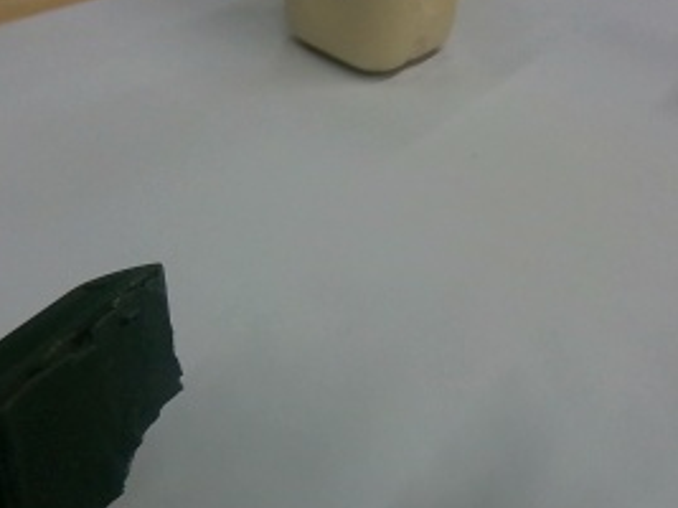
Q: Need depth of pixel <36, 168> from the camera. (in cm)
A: 25.0 centimetres
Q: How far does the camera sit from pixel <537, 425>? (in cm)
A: 17.1 centimetres
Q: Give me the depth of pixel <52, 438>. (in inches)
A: 2.5 inches
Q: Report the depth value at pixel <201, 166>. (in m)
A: 0.257 metres
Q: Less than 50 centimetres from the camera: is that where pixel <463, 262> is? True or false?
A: True
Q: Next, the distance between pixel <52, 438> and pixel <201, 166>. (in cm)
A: 20.4 centimetres
